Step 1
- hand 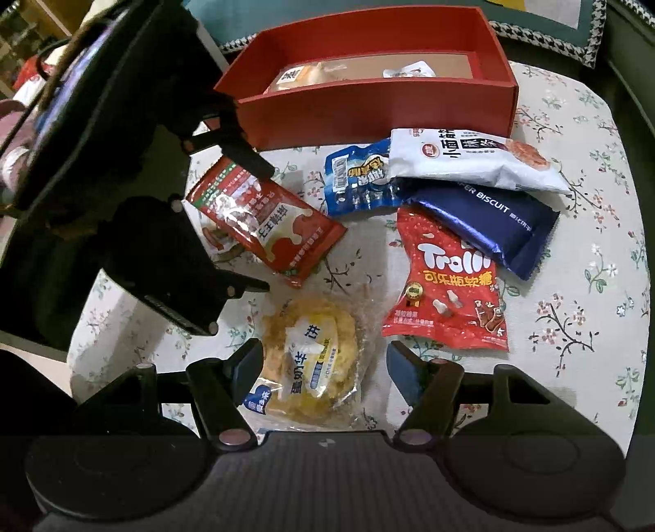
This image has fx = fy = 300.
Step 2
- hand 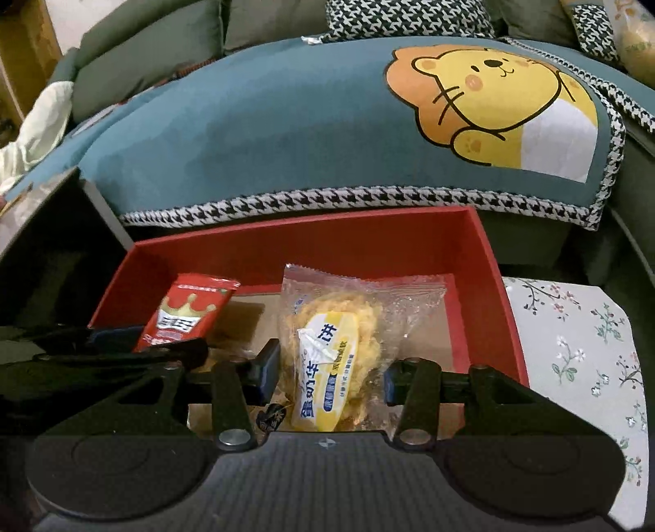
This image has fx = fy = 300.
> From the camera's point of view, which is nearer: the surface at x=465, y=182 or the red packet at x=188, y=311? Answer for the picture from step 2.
the red packet at x=188, y=311
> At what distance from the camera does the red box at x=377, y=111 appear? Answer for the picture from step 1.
22.0 cm
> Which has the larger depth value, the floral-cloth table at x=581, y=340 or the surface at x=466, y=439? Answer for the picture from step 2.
the floral-cloth table at x=581, y=340
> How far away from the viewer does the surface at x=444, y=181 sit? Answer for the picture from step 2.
28.7 cm
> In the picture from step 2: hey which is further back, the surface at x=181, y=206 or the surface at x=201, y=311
the surface at x=181, y=206
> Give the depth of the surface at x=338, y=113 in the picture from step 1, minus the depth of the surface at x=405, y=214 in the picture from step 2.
3.6 cm
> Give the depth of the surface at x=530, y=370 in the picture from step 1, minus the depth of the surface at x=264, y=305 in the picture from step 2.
-9.3 cm
